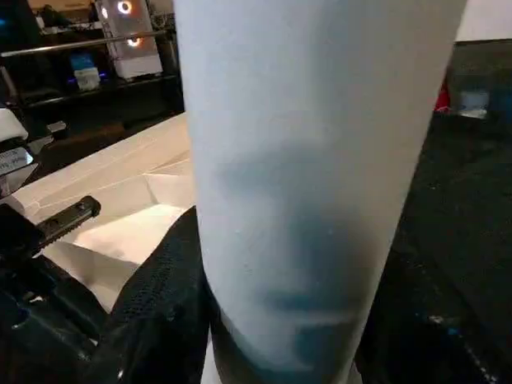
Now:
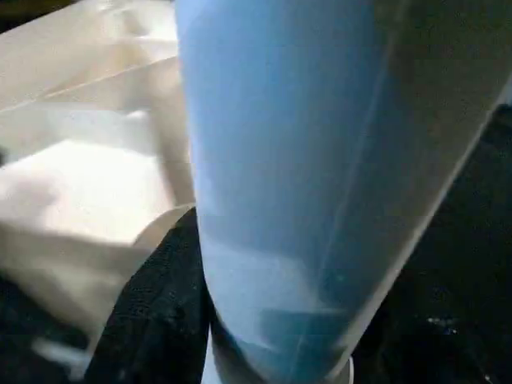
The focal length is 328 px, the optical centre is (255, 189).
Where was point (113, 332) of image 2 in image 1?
on the gripper
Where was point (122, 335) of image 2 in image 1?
on the gripper
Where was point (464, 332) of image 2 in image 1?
on the gripper
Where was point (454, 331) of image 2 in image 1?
on the gripper
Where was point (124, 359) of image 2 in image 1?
on the gripper
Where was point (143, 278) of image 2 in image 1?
on the gripper
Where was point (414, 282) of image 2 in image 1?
on the gripper
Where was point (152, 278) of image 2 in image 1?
on the gripper
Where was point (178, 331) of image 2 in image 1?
on the gripper
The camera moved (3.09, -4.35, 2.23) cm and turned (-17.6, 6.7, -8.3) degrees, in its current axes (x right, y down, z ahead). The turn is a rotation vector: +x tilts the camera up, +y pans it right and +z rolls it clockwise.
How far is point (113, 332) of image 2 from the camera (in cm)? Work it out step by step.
In image 1: it moves with the camera, so can't triangulate
Depth by eye ≈ 6.0 cm
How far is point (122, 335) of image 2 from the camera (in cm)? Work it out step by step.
In image 1: it moves with the camera, so can't triangulate
Depth by eye ≈ 5.9 cm
